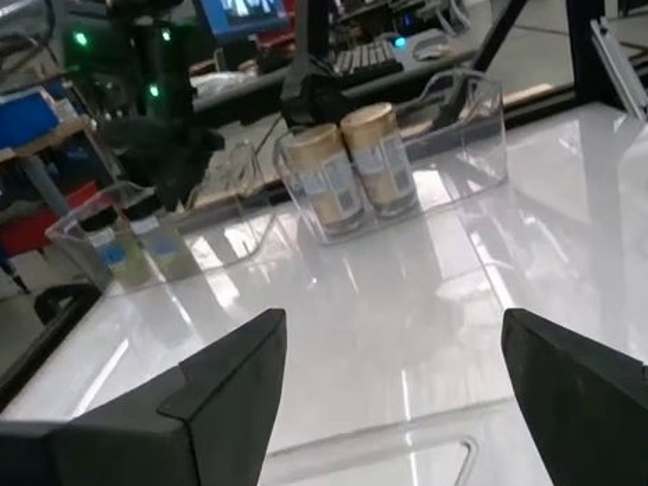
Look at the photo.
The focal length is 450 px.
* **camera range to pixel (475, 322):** 33 centimeters.
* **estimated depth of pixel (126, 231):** 59 centimeters.
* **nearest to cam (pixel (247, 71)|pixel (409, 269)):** Pixel (409, 269).
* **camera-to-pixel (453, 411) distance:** 27 centimeters.
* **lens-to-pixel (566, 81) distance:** 65 centimeters.
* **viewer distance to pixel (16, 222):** 297 centimeters.
